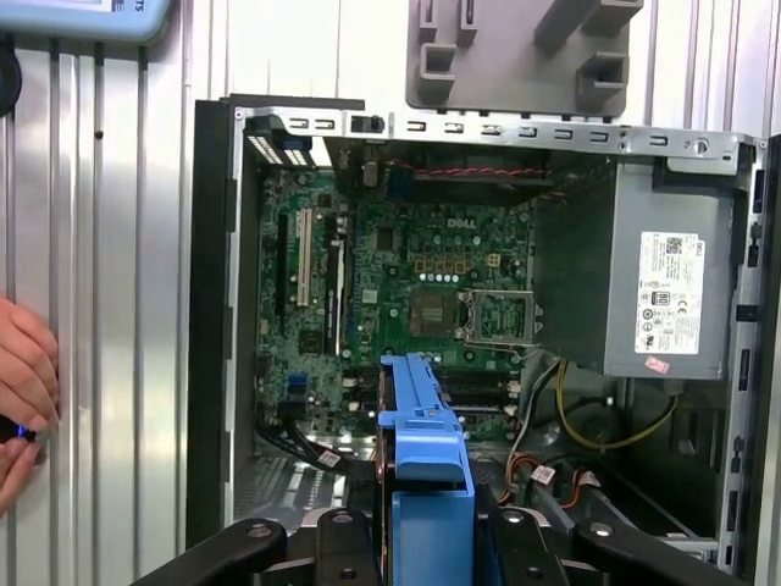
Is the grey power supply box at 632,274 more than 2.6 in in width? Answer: yes
